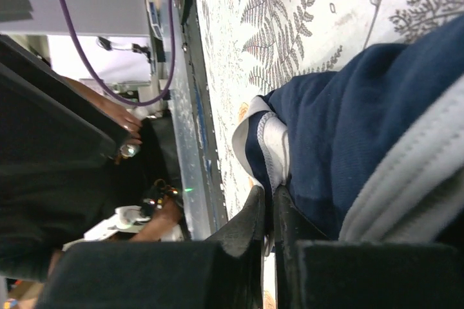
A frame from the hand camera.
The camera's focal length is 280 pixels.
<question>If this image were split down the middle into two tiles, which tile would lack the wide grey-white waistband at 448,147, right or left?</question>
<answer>Left.</answer>
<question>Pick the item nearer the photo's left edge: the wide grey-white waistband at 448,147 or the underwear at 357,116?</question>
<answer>The underwear.</answer>
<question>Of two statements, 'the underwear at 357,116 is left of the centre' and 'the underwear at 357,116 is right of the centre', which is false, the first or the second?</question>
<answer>The first.</answer>
